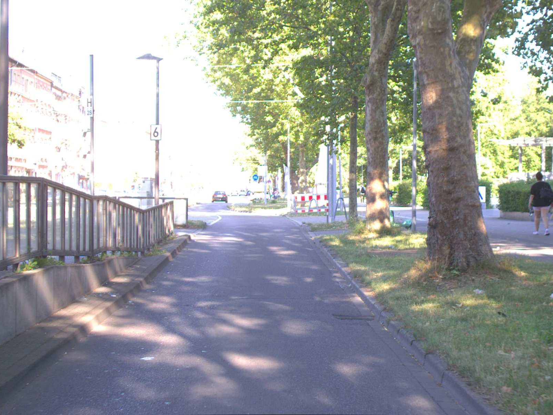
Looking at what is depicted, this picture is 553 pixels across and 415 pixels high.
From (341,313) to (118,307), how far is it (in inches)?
117

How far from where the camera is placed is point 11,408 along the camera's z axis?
8.23 meters

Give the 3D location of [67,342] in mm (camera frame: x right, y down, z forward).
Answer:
(-1915, 1230, 10867)

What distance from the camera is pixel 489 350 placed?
1028 centimetres

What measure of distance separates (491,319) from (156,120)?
17209mm

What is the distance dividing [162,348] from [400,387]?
2804mm

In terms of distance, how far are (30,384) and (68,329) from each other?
2785 mm

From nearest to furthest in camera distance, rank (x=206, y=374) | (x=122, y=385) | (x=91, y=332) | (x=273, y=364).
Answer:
(x=122, y=385), (x=206, y=374), (x=273, y=364), (x=91, y=332)

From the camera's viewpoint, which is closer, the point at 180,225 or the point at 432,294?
the point at 432,294

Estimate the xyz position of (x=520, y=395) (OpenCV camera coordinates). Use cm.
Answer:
(164, 126, 798)

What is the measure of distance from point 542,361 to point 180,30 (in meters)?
56.4

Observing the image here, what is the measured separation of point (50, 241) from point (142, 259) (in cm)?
801

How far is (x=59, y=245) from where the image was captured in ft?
44.0

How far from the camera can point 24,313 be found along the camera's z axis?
1083cm

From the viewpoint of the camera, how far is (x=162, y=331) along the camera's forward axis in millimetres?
12927

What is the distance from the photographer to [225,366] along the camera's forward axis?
414 inches

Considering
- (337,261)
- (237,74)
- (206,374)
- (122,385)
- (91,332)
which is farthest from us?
(237,74)

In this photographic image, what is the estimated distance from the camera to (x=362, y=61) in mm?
36979

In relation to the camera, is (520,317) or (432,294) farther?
(432,294)

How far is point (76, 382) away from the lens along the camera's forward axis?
9386 millimetres

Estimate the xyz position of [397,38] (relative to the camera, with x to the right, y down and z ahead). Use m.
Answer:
(3.03, -4.19, 29.64)

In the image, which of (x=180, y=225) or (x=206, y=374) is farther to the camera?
(x=180, y=225)

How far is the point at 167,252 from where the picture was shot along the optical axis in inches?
974
